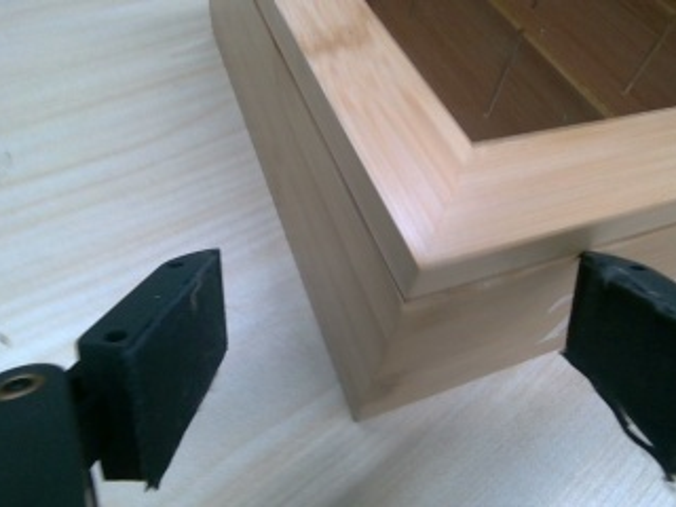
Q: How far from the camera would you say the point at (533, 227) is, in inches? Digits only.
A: 3.0
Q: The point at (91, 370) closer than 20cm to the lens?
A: Yes
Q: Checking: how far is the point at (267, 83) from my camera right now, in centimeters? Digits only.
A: 15.9
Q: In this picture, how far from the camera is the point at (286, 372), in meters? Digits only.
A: 0.151
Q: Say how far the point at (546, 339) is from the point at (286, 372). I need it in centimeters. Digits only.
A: 8.3
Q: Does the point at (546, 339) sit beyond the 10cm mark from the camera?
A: Yes
